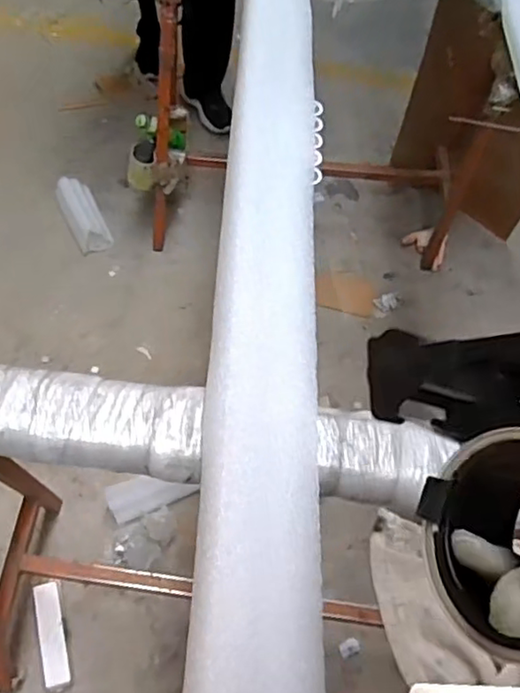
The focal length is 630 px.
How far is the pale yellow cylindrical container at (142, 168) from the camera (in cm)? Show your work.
Edge pixels: (141, 139), (143, 191)
True size ≈ 13.8 cm
Apparent size = √((143 - 141)² + (191 - 139)²) = 52 px
Distance = focal length × true size / apparent size = 630 × 13.8 / 52 = 167.2 cm
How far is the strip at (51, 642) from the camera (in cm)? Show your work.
Edge pixels: (45, 582), (60, 691)
True size ≈ 21.7 cm
Apparent size = √((60 - 45)² + (691 - 582)²) = 110 px
Distance = focal length × true size / apparent size = 630 × 21.7 / 110 = 124.3 cm
